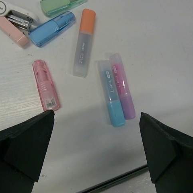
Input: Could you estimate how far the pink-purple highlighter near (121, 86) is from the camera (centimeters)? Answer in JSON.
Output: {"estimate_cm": 27.3}
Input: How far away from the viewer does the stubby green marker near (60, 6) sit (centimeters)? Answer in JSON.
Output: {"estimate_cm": 26.7}
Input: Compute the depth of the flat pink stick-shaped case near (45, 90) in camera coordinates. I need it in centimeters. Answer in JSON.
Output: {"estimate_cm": 24.8}
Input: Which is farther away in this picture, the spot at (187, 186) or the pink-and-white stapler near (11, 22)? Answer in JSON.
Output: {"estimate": "pink-and-white stapler near (11, 22)"}
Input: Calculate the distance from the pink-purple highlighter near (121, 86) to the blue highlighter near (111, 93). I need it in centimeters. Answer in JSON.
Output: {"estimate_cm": 2.2}
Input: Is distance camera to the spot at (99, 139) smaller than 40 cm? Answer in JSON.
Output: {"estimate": true}
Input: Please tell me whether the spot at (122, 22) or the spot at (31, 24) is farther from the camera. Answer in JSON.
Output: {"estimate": "spot at (122, 22)"}
